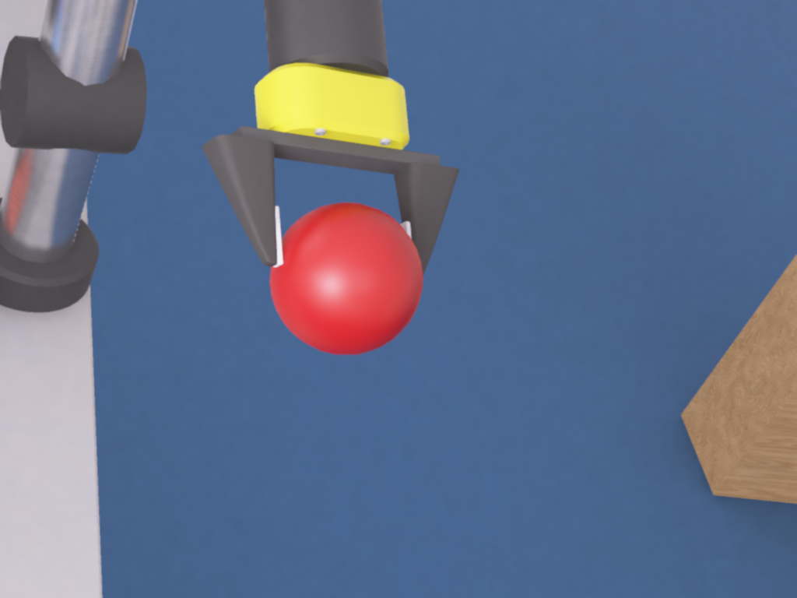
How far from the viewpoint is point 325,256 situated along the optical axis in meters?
0.609

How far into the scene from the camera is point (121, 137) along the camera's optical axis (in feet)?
3.272

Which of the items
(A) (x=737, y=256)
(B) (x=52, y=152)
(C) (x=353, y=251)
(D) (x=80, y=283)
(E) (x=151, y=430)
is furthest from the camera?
(A) (x=737, y=256)

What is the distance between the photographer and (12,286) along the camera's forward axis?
105.4 cm

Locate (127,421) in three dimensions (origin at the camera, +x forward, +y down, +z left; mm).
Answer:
(2032, 170, 377)

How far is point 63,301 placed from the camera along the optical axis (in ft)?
3.544

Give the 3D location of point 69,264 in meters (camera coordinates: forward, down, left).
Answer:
(1.078, -0.026, 0.242)

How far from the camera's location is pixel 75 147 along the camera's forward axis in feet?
3.272

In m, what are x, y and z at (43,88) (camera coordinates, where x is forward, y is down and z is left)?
(0.958, -0.138, 0.232)

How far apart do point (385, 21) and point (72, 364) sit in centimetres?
213.6

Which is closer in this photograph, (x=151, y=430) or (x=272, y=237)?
(x=272, y=237)

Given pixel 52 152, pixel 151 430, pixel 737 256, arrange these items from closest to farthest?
pixel 52 152 → pixel 151 430 → pixel 737 256

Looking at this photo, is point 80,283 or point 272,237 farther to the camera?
point 80,283

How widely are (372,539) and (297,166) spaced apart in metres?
0.816

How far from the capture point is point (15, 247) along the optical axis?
1059mm

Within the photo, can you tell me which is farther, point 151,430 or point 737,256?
point 737,256

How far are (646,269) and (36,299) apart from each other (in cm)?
185.5

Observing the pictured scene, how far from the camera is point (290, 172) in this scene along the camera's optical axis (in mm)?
2583

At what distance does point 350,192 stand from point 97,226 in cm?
49.8

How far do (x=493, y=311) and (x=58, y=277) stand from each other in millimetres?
1500

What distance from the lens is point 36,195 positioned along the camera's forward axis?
1.026 metres

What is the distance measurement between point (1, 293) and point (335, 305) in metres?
0.521

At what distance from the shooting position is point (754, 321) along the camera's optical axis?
91.43 inches
